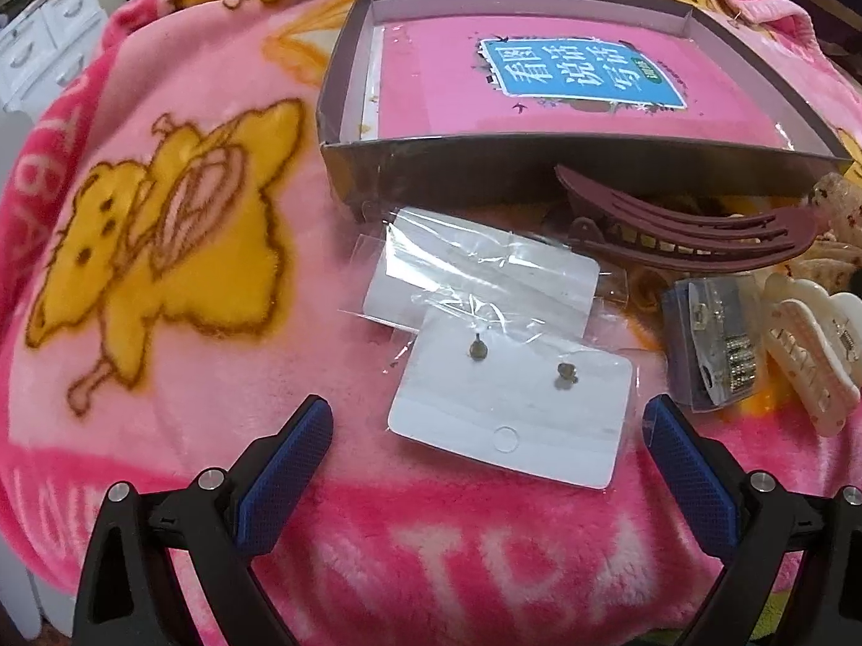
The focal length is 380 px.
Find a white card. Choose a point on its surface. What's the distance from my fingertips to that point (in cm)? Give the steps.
Where the fingertips would meet: at (485, 396), depth ≈ 13.1 cm
White card: at (504, 409), depth ≈ 10.1 cm
Forward = object depth - fingertip depth = 10.1 - 13.1 = -3.0 cm
Right of the fingertips ≈ 0.5 cm
Down from the fingertips ≈ -0.4 cm
Distance = √(forward² + right² + down²) = √((-3.0)² + 0.5² + (-0.4)²) = 3.1 cm
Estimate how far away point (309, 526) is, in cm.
9.2
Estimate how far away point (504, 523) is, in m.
0.10
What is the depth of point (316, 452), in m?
0.10
